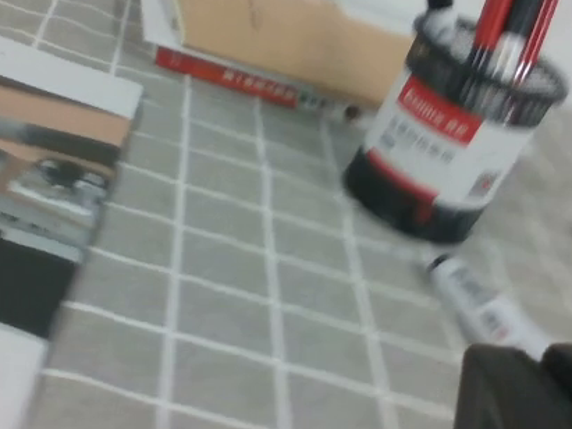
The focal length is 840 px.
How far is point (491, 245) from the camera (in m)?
0.50
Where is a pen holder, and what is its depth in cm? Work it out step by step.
Location: (453, 142)
Edges: (402, 232), (485, 68)
Span in the image = √((485 - 402)² + (232 - 68)²) = 184 px
Real span ≈ 9.9 cm
Depth = focal length × real span / span in the image = 840 × 9.9 / 184 = 45.2 cm
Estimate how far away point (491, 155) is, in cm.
44.9
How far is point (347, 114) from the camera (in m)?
0.57
